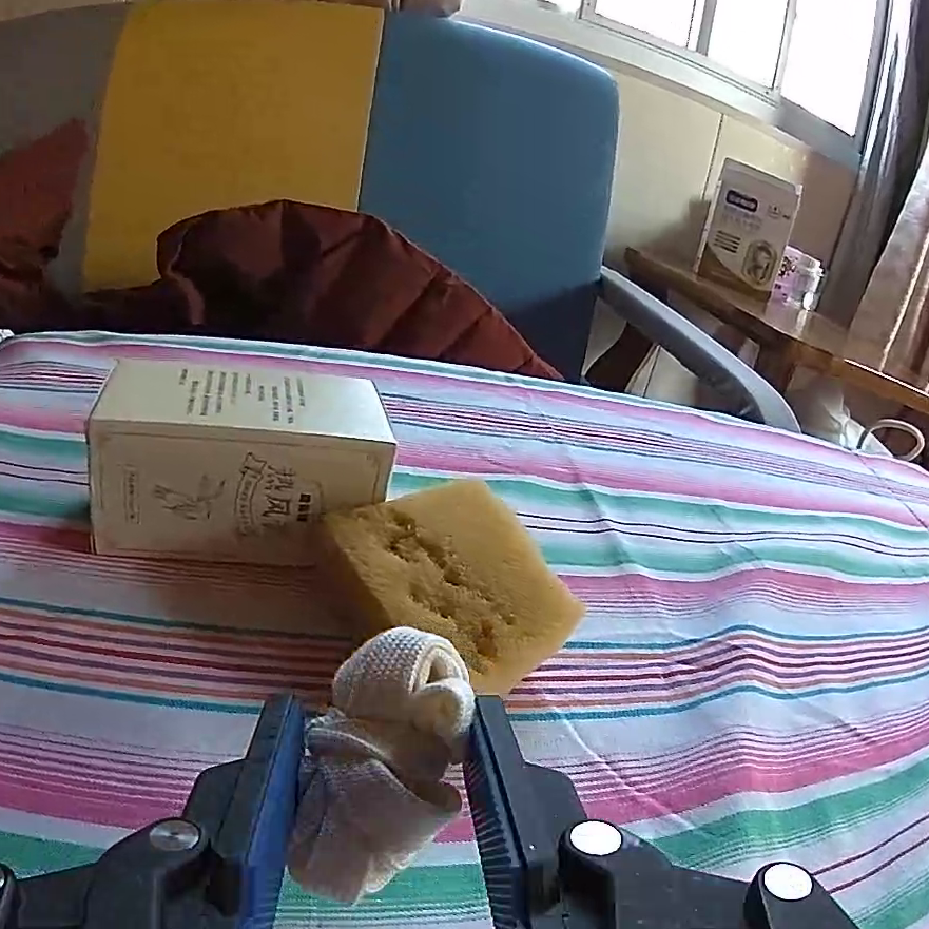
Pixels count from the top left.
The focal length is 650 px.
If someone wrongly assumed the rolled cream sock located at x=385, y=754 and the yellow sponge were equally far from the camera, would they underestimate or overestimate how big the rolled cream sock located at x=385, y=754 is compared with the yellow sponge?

overestimate

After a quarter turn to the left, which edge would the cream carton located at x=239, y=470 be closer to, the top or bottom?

bottom

